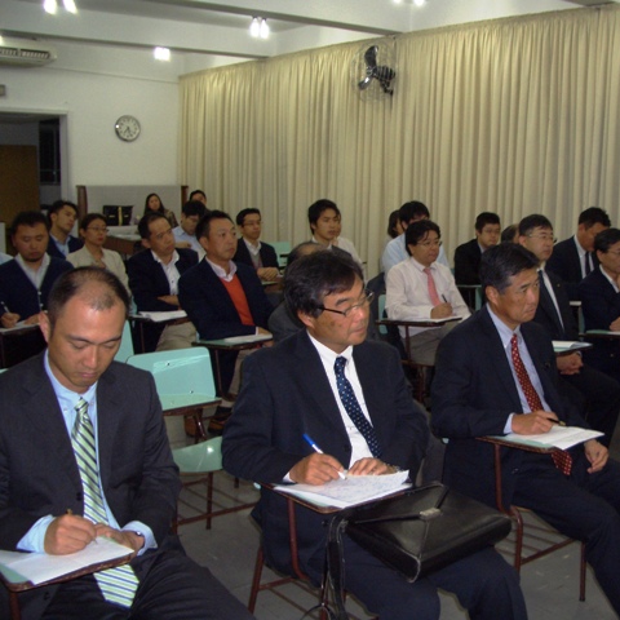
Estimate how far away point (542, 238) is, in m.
4.289
